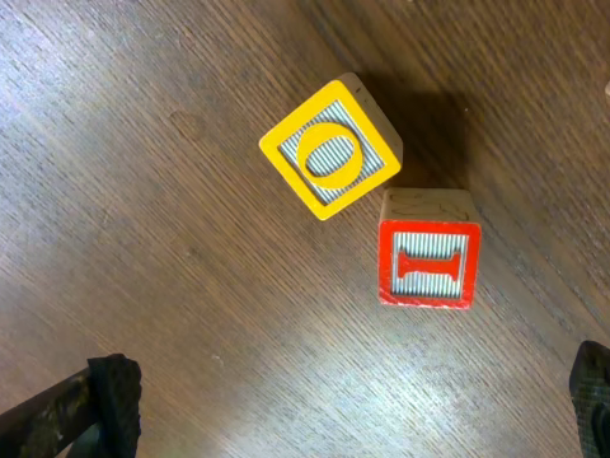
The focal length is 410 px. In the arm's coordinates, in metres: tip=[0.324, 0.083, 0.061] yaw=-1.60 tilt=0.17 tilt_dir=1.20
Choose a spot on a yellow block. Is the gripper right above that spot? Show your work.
Yellow block: pixel (339, 118)
Where the gripper would land: (369, 246)
Gap right in the picture ≈ -0.008 m
Gap up in the picture ≈ 0.052 m
Picture right, in the arm's axes = (cos(yaw), sin(yaw)) = (cos(-1.60), sin(-1.60)) = (-0.029, -1.000)
Picture up, in the arm's axes = (-sin(yaw), cos(yaw)) = (1.000, -0.029)
Move = gap right × picture right + gap up × picture up = -0.008 × (-0.029, -1.000) + 0.052 × (1.000, -0.029) = (0.052, 0.006) m
New position = tip + move = (0.324, 0.083) + (0.052, 0.006) = (0.376, 0.089) m
Length of the move = √(0.052² + 0.006²) = 0.052 m
Lined up (within 0.02 m)? 0.052 ≥ 0.02, so no
